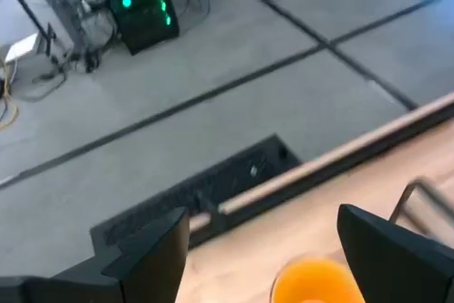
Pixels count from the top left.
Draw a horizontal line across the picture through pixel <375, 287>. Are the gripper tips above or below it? above
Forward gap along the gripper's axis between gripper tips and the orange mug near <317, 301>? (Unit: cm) 12.6 cm
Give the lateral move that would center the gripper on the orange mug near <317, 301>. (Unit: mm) right by 69 mm
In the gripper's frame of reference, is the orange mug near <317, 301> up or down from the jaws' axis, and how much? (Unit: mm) down by 163 mm
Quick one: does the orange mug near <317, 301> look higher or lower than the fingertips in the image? lower
